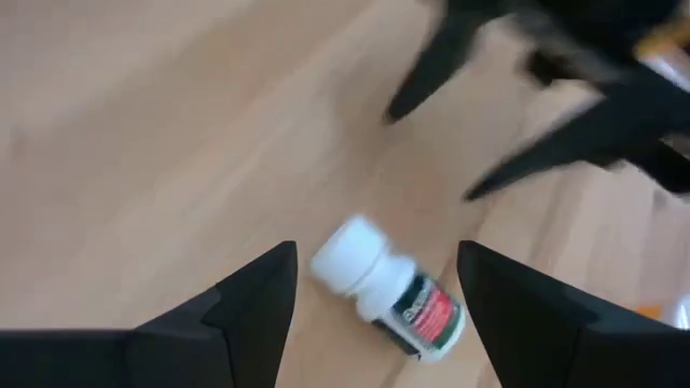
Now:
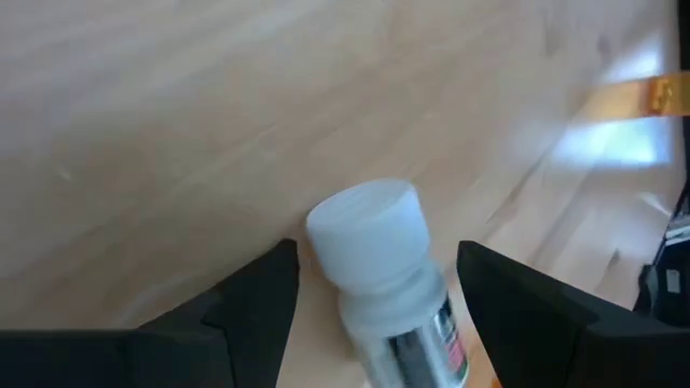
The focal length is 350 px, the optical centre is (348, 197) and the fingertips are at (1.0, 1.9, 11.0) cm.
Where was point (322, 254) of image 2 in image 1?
[319, 273]
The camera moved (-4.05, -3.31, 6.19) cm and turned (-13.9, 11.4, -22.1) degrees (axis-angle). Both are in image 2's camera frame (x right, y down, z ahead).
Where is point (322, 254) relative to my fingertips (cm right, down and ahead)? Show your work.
Same point in image 1: (319, 273)
Lens distortion: small
Corrected for the turn = (319, 273) rotated by (13.9, -11.4, 22.1) degrees = (238, 160)
Parallax in y = 160 - 254 = -94 px
Pixels from centre = 160 - 197 = -37 px
Depth = (focal length * move down - pixels from centre * move ahead) / parallax = (350 * (-3.31) - (-37) * 6.19) / (-94) = (-1158.5 - (-229.03)) / (-94) = -929.47 / (-94) = 9.9 cm
Right of the camera = (x - centre x) * depth / focal length = (322 - 348) * 9.9 / 350 = -0.7 cm
Down from the camera = (y - centre y) * depth / focal length = (254 - 197) * 9.9 / 350 = 1.6 cm
Offset = (right, down, depth) - fingertips = (-0.7, 1.6, 9.9) - (1.0, 1.9, 11.0) = (-1.7, -0.3, -1.1) cm
Would closing now pinch that exact spot? yes
